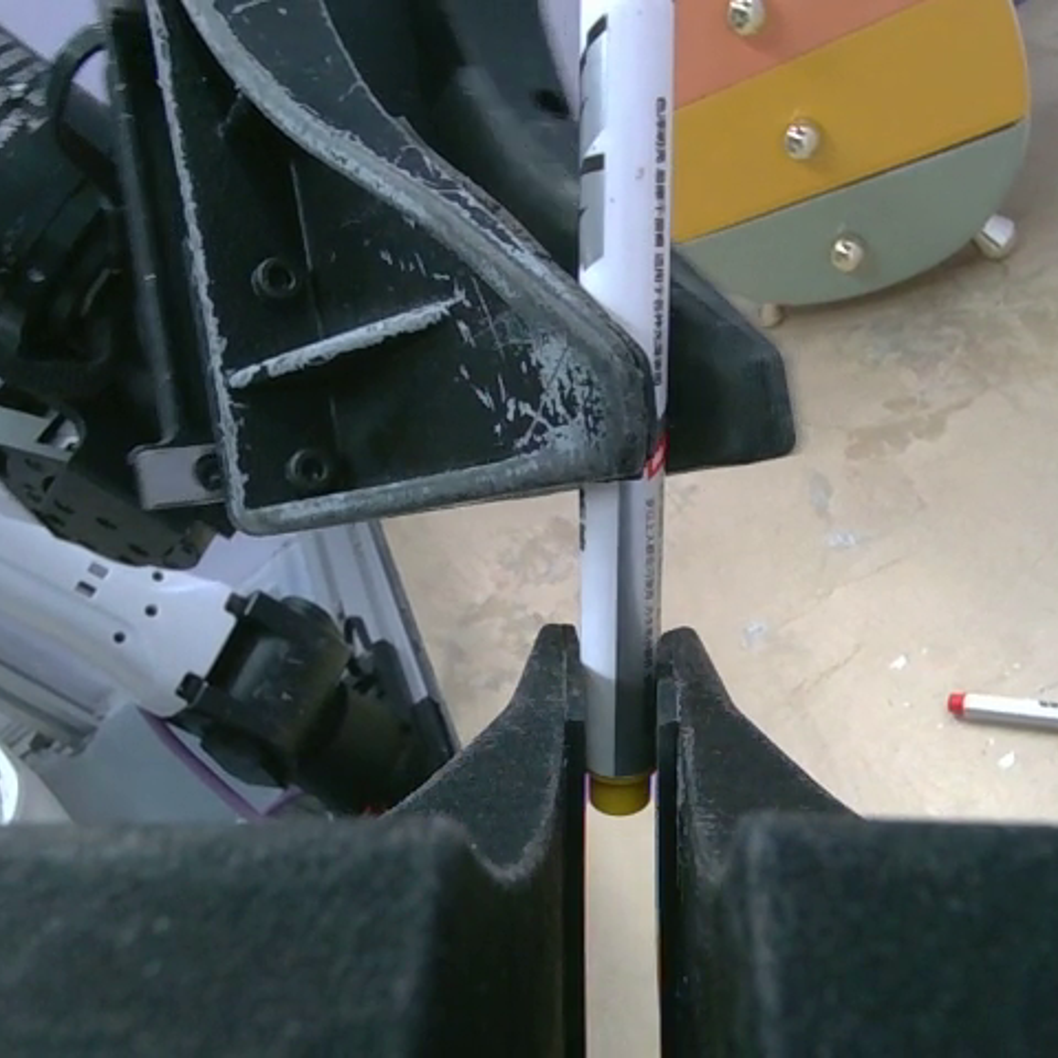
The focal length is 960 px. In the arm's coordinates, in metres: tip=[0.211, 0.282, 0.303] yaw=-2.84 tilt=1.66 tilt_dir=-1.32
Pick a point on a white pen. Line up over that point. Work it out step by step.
White pen: at (977, 706)
Where the gripper would land: (625, 643)
Error right in the image ≈ 0.019 m
Error up in the image ≈ 0.145 m, after correcting for the viewing angle (in raw pixels, the point is below the landing spot)
Image right, in the arm's axes = (cos(yaw), sin(yaw)) = (cos(-2.84), sin(-2.84)) = (-0.955, -0.297)
Image up, in the arm's axes = (-sin(yaw), cos(yaw)) = (0.297, -0.955)
Move = error right · image right + error up · image up = 0.019 · (-0.955, -0.297) + 0.145 · (0.297, -0.955) = (0.025, -0.144) m
Goal = tip + move = (0.211, 0.282) + (0.025, -0.144) = (0.236, 0.138) m
Distance to move = √(0.025² + (-0.144)²) = 0.146 m
Already lined up (within 0.02 m)? 0.146 ≥ 0.02, so no
